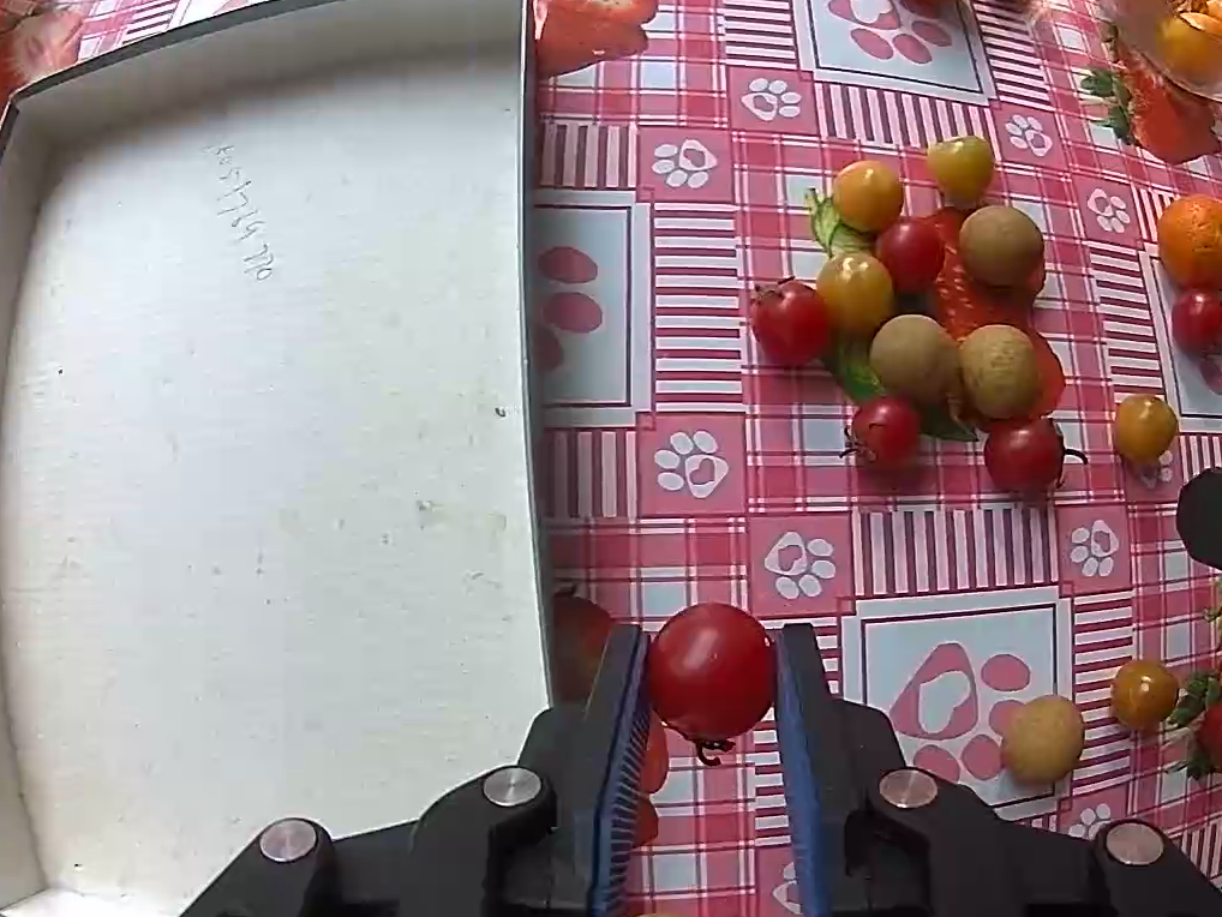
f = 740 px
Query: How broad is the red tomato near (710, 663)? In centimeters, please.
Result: roughly 2.1 centimeters
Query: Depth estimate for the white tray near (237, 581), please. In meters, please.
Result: roughly 0.166 meters
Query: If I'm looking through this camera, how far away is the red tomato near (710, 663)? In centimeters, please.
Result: roughly 10.7 centimeters
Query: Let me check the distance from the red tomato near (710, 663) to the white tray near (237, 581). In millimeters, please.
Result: roughly 139 millimeters
